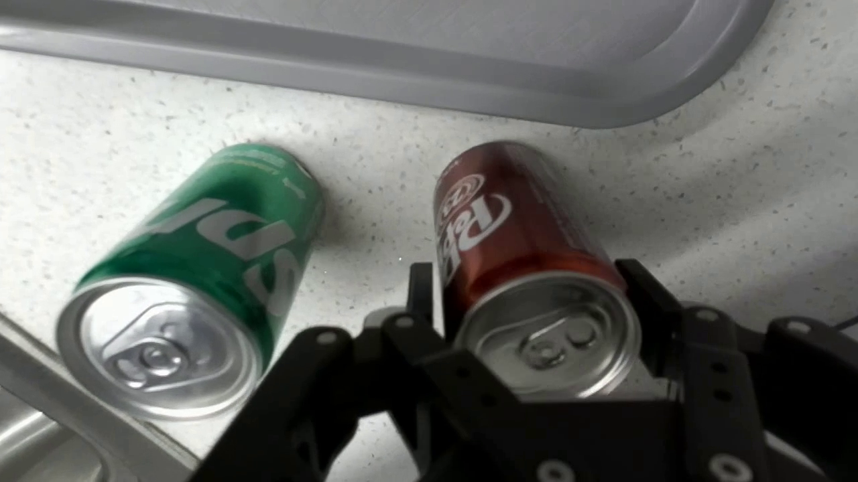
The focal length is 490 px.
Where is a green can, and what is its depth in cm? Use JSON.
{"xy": [207, 242], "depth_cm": 13.9}
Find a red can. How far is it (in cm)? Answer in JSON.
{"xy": [520, 234], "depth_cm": 14.4}
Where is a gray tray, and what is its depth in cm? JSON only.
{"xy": [415, 74], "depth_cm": 18.7}
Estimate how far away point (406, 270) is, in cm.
24.7
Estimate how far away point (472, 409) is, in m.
0.082
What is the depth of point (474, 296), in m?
0.134
